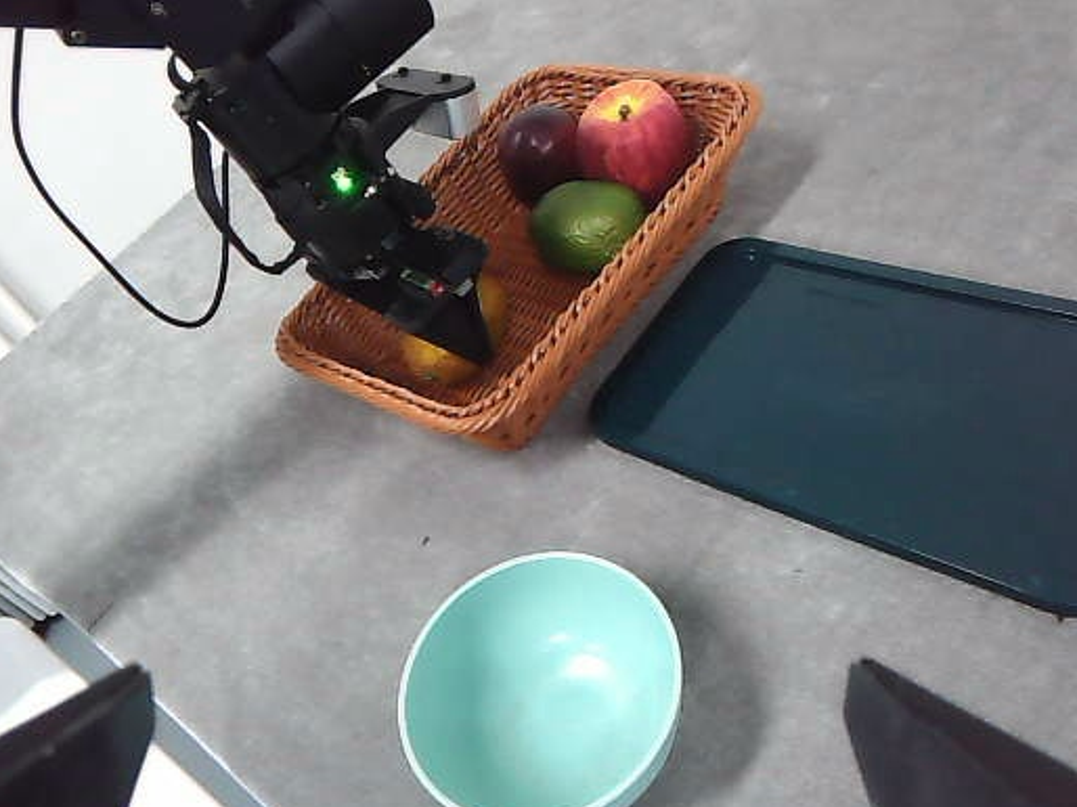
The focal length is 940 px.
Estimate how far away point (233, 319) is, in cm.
71.6
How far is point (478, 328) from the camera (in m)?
0.528
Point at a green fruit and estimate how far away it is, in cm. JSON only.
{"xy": [587, 221], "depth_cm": 54.5}
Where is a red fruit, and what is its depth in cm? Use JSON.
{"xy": [633, 131], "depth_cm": 55.1}
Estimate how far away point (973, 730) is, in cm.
9.9
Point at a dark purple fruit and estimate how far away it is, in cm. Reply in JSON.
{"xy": [539, 151], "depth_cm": 59.4}
